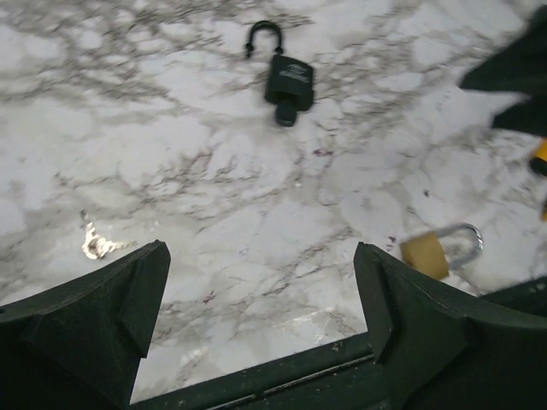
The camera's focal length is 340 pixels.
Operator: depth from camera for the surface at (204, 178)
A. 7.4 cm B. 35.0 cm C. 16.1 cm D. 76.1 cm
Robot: B
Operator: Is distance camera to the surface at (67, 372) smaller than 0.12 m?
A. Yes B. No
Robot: A
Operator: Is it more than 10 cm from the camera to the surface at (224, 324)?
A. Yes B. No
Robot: A
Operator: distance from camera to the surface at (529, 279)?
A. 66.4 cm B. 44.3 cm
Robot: B
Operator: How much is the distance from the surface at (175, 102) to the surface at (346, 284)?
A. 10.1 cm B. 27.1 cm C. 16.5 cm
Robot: B
